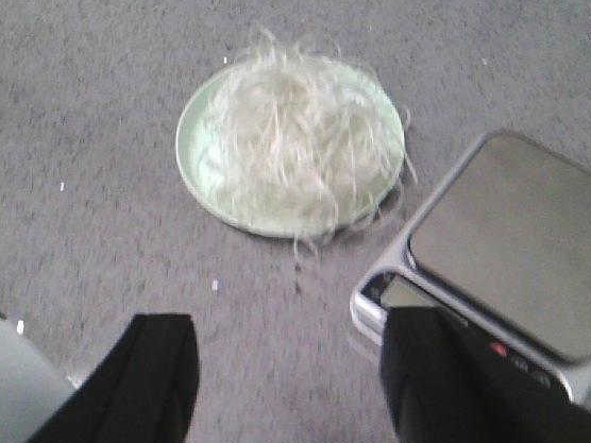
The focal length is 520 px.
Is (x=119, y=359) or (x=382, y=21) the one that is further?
(x=382, y=21)

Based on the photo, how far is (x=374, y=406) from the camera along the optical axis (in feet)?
1.13

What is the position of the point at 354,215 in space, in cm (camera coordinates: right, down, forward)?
(4.3, -0.5, 38.6)

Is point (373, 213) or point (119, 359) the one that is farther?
point (373, 213)

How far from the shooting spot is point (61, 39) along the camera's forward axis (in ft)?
1.64

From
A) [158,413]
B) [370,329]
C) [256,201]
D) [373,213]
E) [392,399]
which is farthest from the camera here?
[373,213]

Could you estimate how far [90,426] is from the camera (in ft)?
0.25

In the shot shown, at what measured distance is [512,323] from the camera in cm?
33.8

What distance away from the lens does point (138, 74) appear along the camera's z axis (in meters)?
0.48

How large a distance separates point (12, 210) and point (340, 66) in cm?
29.7

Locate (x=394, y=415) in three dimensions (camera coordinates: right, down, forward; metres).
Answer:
(0.019, 0.038, 0.104)

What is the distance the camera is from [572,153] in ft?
1.46

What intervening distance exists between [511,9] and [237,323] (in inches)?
16.44

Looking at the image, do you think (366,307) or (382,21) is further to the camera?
(382,21)

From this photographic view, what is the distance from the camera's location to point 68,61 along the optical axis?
0.48 meters

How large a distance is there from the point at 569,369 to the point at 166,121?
1.162 feet

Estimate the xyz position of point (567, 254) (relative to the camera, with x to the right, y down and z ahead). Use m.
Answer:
(0.181, 0.022, 0.360)

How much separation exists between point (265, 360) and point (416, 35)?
34.4 centimetres

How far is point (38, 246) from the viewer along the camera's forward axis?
0.39 meters

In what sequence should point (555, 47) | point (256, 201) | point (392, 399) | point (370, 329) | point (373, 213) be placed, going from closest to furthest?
point (392, 399) < point (370, 329) < point (256, 201) < point (373, 213) < point (555, 47)

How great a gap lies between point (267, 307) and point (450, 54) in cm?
30.2

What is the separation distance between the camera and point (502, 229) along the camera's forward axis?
1.204 feet

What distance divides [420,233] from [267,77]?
15.8 cm
